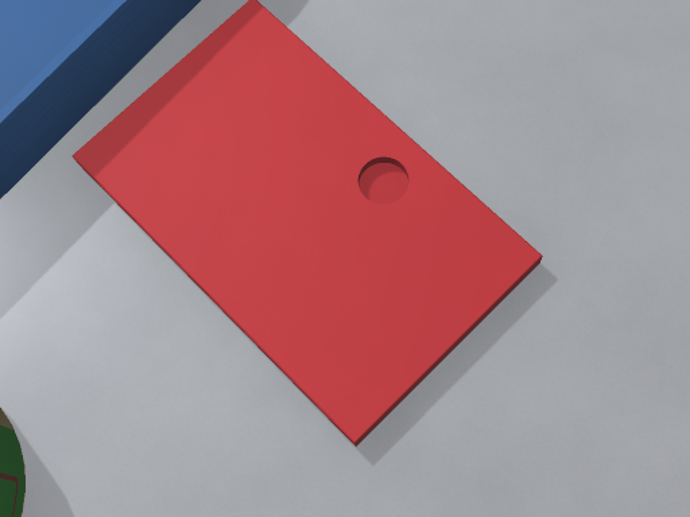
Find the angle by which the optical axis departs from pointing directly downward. 18°.
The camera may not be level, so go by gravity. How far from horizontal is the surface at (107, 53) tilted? 90°.
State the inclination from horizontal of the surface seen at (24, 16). 0°.
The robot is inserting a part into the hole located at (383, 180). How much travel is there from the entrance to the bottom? 0.5 cm.
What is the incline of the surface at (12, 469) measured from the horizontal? 90°.
